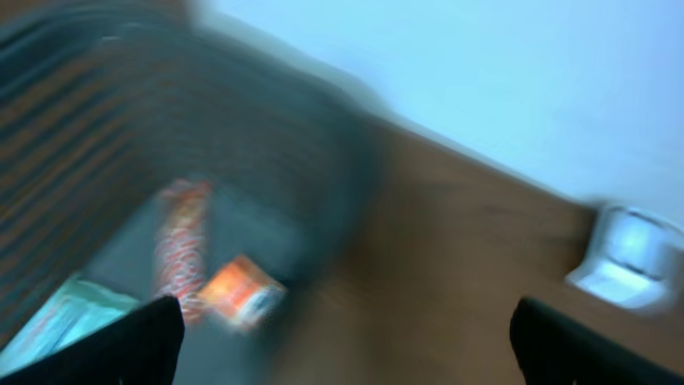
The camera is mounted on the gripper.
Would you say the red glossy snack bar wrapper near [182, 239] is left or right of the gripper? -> left
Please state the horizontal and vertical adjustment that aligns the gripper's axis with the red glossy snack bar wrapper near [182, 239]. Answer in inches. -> left 8.3 inches, down 7.0 inches
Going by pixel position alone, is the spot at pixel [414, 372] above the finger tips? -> no
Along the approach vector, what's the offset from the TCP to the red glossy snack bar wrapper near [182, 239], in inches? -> 12.0 inches
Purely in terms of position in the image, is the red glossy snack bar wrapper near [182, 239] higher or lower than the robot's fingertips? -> higher
